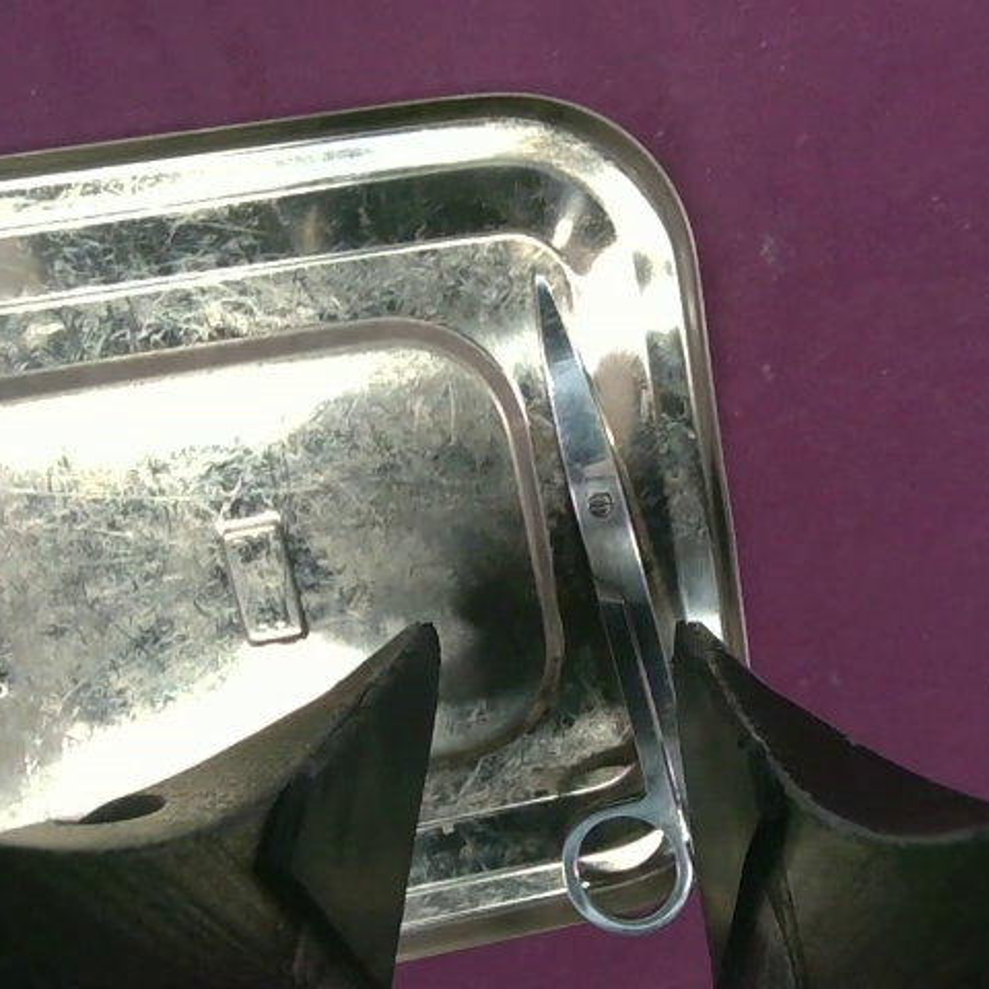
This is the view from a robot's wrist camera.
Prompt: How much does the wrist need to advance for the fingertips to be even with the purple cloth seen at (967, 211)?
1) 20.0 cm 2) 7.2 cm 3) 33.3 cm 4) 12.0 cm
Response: 2

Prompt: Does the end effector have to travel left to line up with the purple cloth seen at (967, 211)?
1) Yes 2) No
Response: 2

